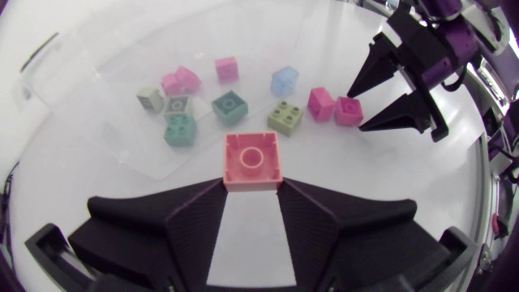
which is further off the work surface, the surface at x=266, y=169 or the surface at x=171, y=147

surface at x=266, y=169

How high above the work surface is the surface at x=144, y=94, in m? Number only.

0.034

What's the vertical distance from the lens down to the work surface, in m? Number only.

0.178

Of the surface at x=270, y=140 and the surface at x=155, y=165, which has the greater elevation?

surface at x=270, y=140

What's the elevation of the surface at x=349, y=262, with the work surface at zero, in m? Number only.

0.130

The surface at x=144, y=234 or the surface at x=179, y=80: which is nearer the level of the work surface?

surface at x=179, y=80

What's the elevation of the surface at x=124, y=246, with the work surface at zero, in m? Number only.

0.133

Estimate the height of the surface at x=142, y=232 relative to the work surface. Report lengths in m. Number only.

0.136

